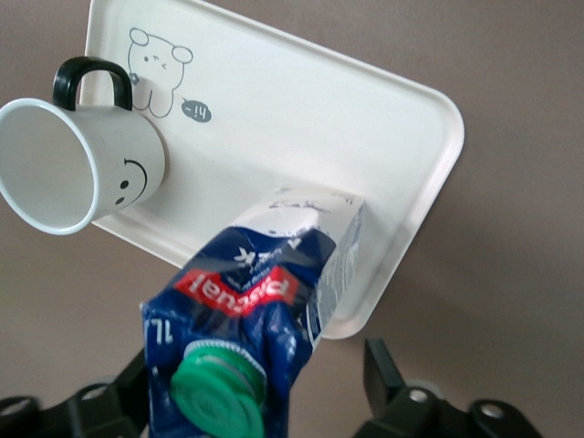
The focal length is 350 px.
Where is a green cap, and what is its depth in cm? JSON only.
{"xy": [217, 383], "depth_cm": 10.9}
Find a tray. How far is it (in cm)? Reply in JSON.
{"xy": [258, 109], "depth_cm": 28.2}
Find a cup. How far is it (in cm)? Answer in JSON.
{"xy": [76, 164], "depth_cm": 30.2}
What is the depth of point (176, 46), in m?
0.28
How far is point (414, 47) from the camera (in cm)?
24.3
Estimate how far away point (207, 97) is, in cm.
29.0
